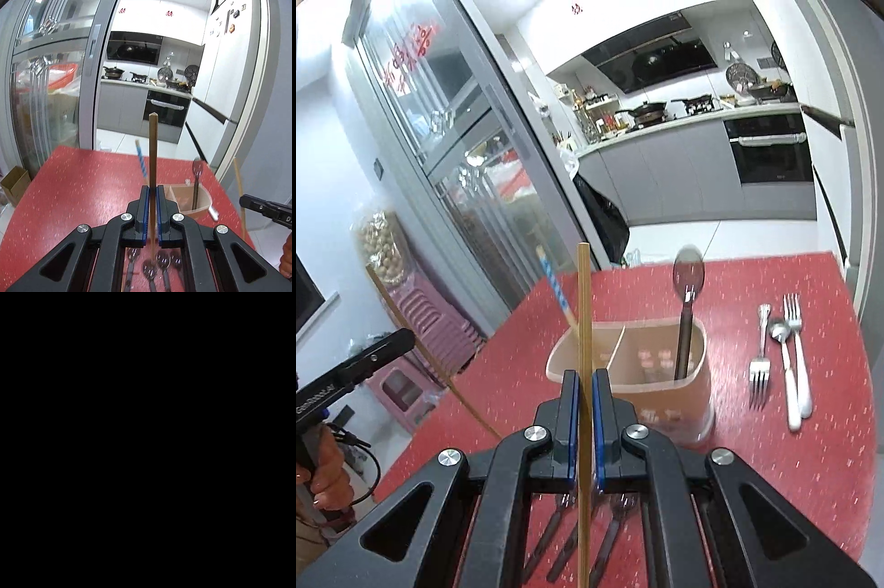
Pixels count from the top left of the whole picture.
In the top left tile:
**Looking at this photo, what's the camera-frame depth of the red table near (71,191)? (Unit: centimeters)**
~39.0 cm

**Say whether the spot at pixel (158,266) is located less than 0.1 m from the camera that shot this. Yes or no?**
no

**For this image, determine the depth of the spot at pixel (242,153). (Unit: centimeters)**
~50.2 cm

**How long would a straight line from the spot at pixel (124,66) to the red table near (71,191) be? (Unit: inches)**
~93.7 in

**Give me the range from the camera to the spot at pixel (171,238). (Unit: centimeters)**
~6.5 cm

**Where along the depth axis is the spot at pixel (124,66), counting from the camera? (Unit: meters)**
~2.187 m

